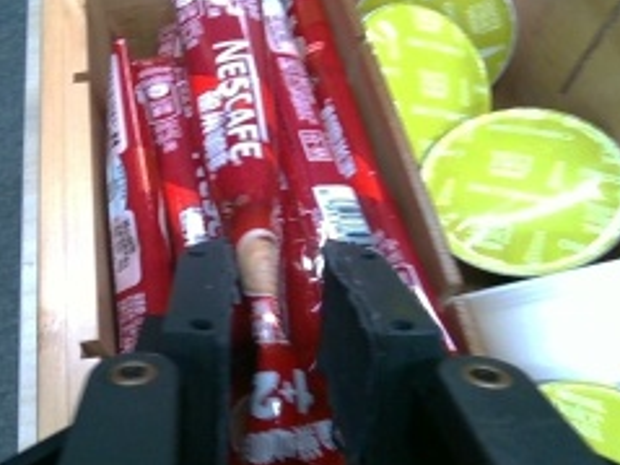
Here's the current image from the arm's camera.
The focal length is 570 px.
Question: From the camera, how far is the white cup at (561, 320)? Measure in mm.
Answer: 138mm.

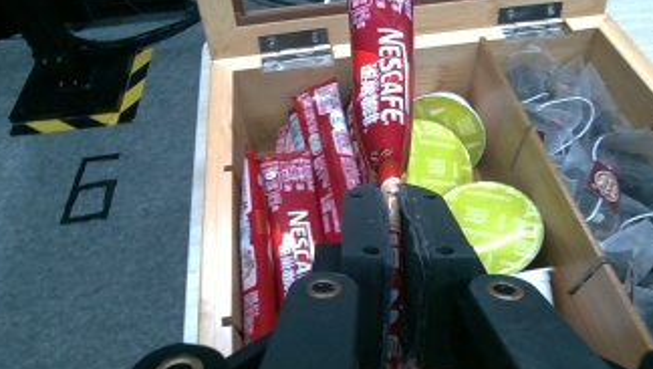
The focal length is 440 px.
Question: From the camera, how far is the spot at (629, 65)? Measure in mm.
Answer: 219mm.

